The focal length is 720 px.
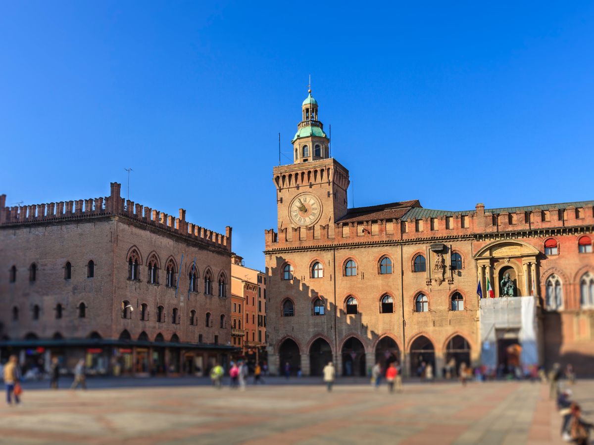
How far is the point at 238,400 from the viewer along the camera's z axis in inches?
1086

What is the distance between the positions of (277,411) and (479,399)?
8885 mm

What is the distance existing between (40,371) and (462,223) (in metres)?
36.9

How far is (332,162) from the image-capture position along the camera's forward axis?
200 feet

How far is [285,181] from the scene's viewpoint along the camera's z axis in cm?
6275

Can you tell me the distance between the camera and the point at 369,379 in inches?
1902

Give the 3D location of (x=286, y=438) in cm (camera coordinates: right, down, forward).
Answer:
(-26, 520, 1739)

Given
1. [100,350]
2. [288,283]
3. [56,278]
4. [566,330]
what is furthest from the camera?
[288,283]

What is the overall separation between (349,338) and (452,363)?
10608 mm

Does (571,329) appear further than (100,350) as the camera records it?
Yes

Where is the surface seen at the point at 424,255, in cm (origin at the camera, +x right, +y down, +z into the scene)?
(961, 252, 5447)

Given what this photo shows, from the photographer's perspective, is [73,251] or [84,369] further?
[73,251]

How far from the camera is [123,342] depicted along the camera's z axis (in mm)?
35938

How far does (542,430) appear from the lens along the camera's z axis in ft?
62.8

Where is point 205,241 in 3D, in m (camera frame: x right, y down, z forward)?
(-7.81, 1.58, 61.44)

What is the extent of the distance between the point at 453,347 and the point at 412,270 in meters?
6.48

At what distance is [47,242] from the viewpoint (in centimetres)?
4172

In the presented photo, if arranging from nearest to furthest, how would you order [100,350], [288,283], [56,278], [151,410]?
[151,410]
[100,350]
[56,278]
[288,283]

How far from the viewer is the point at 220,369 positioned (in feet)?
115

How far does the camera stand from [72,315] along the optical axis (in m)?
31.0

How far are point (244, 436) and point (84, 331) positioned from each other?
13248mm

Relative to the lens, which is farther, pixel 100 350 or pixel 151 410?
pixel 100 350

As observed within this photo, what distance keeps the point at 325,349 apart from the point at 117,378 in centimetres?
2548
